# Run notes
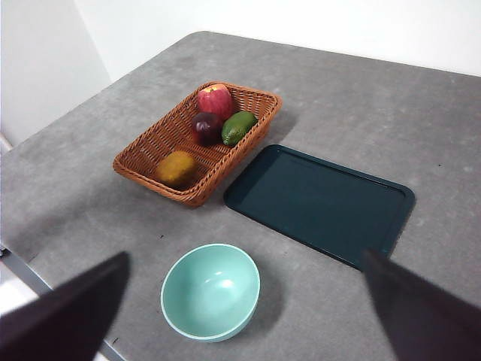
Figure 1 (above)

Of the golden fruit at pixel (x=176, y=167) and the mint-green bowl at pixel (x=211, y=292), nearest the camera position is the mint-green bowl.
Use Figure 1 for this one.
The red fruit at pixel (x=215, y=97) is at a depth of 0.645 m.
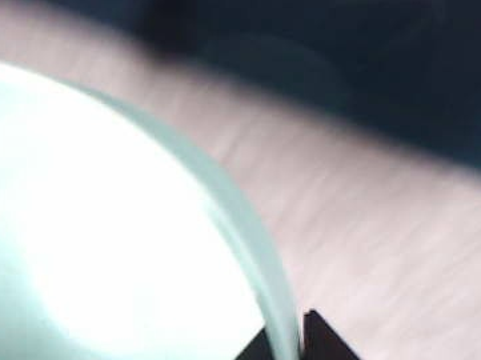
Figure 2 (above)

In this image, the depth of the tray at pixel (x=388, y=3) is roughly 0.193 m.
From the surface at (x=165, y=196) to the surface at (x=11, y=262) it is 0.049 m.
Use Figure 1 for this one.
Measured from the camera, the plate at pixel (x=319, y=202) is 0.530 m away.
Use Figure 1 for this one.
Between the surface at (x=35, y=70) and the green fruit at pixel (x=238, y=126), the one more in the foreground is the green fruit at pixel (x=238, y=126).
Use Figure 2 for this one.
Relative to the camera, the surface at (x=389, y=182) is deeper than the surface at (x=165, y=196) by 0.064 m.
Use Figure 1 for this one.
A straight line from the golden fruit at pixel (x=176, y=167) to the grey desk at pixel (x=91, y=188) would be 0.199 m long.
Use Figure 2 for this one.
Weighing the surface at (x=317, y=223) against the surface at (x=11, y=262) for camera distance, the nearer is the surface at (x=11, y=262).
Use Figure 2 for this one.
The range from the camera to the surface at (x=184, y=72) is 0.217 m.
